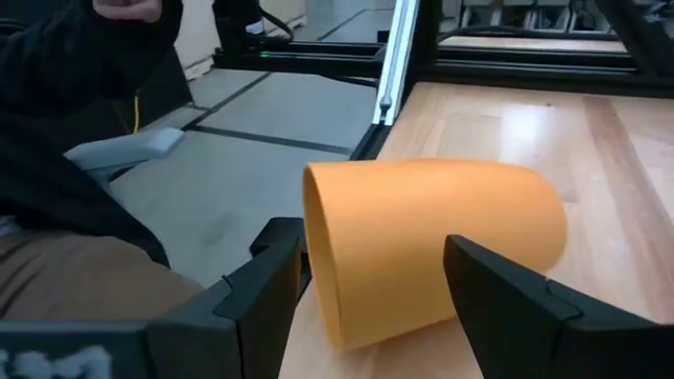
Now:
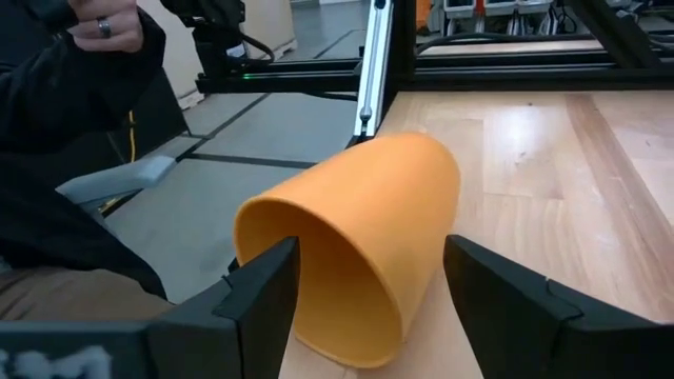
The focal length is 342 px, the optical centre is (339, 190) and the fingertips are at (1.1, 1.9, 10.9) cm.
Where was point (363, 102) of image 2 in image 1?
[384, 91]
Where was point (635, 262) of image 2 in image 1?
[644, 270]
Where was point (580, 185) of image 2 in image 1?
[595, 191]
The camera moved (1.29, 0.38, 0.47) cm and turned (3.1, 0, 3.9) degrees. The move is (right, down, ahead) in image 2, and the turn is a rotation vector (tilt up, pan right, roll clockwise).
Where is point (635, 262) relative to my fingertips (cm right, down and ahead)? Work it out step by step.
Same point in image 1: (644, 270)
Lens distortion: small
Without the rotation = (644, 270) rotated by (-3.1, 0, -3.9) degrees = (653, 268)
Disparity in x = 653 - 635 = 18 px
Pixels from centre = 653 - 339 = 314 px
Depth = (focal length × move right - pixels from centre × move ahead) / disparity = (342 × 1.29 - 314 × 0.47) / 18 = (441.18 - 147.58) / 18 = 293.6 / 18 = 16.3 cm
Right of the camera ≈ 14.3 cm
Down from the camera ≈ 3.5 cm
From the fingertips = (right, down, depth) - fingertips = (14.3, 3.5, 16.3) - (1.1, 1.9, 10.9) = (13.2, 1.6, 5.4) cm
Between the fingers? no
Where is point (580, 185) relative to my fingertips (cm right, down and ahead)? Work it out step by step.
Same point in image 1: (595, 191)
Lens distortion: small
Without the rotation = (595, 191) rotated by (-3.1, 0, -3.9) degrees = (595, 192)
Disparity in x = 595 - 580 = 15 px
Pixels from centre = 595 - 339 = 256 px
Depth = (focal length × move right - pixels from centre × move ahead) / disparity = (342 × 1.29 - 256 × 0.47) / 15 = (441.18 - 120.32) / 15 = 320.86 / 15 = 21.4 cm
Right of the camera ≈ 15.3 cm
Down from the camera ≈ -0.3 cm
From the fingertips = (right, down, depth) - fingertips = (15.3, -0.3, 21.4) - (1.1, 1.9, 10.9) = (14.2, -2.2, 10.5) cm
Between the fingers? no
